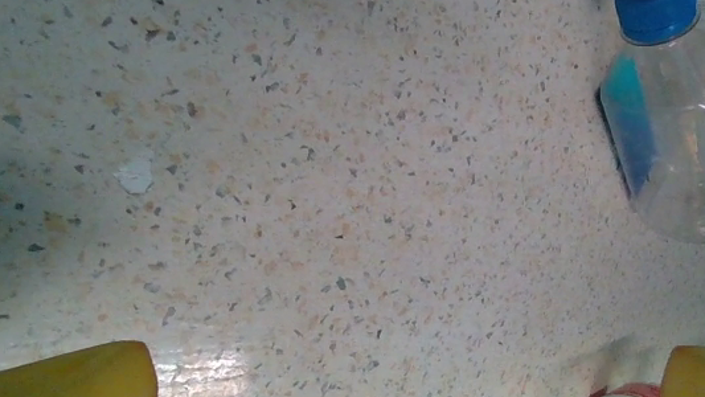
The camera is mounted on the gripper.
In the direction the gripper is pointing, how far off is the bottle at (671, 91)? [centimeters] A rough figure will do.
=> The bottle at (671, 91): 15 centimeters.
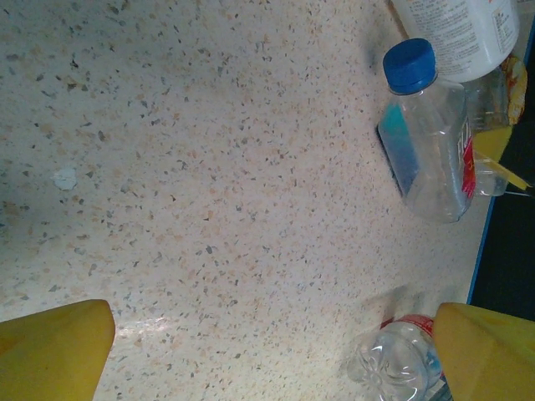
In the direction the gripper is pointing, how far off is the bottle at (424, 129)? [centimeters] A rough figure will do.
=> The bottle at (424, 129): 16 centimeters.
